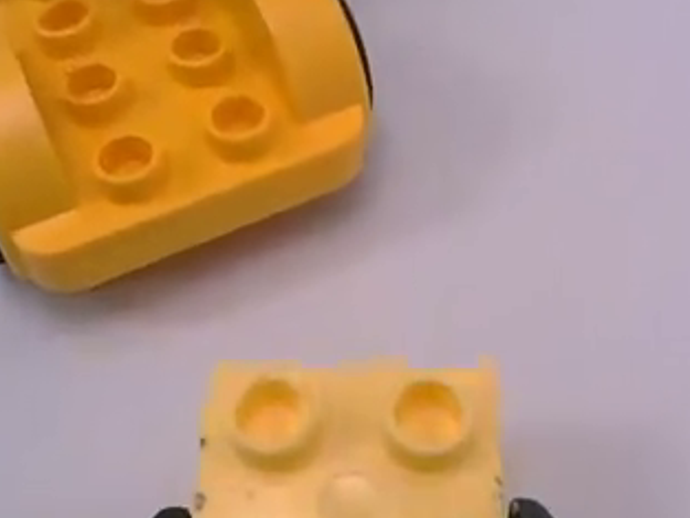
Q: Is the spot at pixel (89, 338) further back in the scene than the yellow block at (351, 437)? Return a boolean.
A: True
Q: How far from the yellow block at (351, 437) is the spot at pixel (89, 338) in cm? Tell me briefly.
A: The distance is about 5.2 centimetres.
Q: Say the depth of the spot at pixel (265, 294). [cm] Tell me briefly.
A: Estimated at 13.0 centimetres.
Q: Based on this photo, what's the distance between the spot at pixel (591, 296) and the spot at pixel (82, 497) in cm? Tell me briefly.
A: About 7.7 centimetres, straight-line.
